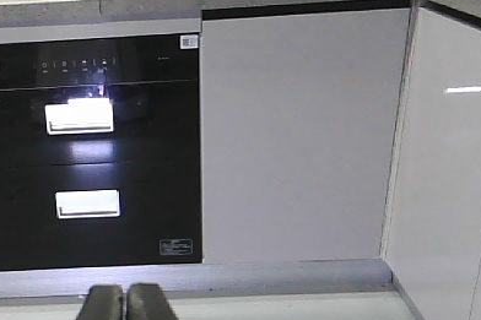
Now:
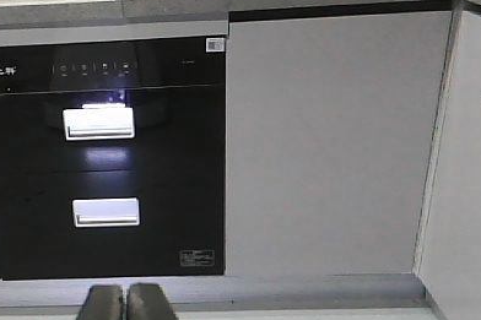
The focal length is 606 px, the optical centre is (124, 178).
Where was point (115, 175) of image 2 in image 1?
[96, 168]
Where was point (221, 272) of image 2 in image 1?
[199, 260]
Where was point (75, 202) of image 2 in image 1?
[57, 195]
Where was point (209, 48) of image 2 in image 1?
[183, 45]
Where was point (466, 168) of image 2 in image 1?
[425, 156]
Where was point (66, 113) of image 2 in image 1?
[48, 108]
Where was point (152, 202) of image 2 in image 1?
[132, 194]
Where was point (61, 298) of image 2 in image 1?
[46, 288]
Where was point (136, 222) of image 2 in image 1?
[117, 213]
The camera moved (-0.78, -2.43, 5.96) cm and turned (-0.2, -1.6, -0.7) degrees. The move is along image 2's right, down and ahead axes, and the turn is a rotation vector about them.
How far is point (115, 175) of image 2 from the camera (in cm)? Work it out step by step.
In image 1: (96, 168)
Lens distortion: small
Corrected for the turn = (96, 168) rotated by (0.2, 1.6, 0.7) degrees = (113, 166)
Parallax in y = 166 - 175 = -9 px, too small to triangulate
Depth ≈ 147.5 cm
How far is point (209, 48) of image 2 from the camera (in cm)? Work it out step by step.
In image 1: (183, 45)
Lens distortion: small
Corrected for the turn = (183, 45) rotated by (0.2, 1.6, 0.7) degrees = (202, 43)
Parallax in x = 202 - 209 = -7 px, too small to triangulate
Depth ≈ 132.6 cm
